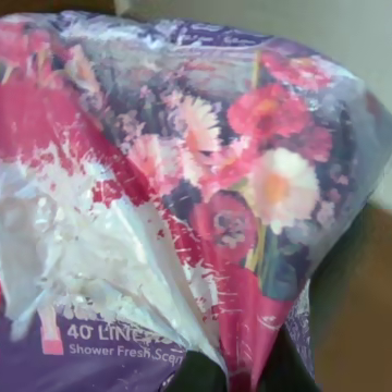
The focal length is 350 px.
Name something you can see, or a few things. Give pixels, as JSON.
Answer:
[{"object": "floral liner packet", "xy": [170, 185]}]

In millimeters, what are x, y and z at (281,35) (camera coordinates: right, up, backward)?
(114, 213, -457)

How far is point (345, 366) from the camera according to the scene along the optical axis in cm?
44.8

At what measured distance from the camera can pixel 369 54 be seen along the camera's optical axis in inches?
15.67

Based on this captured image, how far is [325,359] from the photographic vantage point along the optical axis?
0.452 metres

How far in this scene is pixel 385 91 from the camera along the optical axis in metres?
0.417

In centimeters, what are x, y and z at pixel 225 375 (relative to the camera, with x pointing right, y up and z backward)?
(0.5, -3.2, -6.2)

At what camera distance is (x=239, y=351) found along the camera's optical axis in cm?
7.0

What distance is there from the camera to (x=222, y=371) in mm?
63

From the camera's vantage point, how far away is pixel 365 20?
1.228 ft

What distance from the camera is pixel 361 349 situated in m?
0.458
